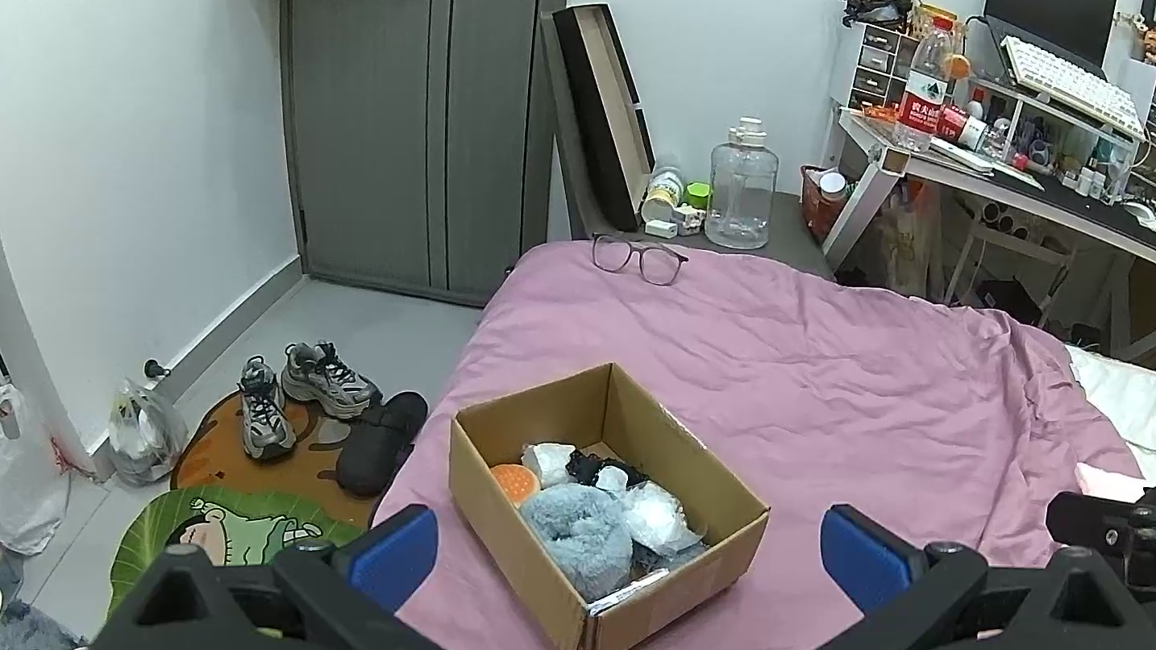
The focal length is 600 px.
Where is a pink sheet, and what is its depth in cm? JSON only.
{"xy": [839, 376], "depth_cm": 70.0}
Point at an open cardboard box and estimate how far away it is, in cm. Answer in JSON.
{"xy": [678, 577], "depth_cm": 36.5}
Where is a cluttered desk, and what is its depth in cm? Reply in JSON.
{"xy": [1041, 150], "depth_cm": 102.0}
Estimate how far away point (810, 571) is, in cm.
47.2
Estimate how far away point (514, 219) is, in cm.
147.3
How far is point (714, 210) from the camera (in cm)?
105.5
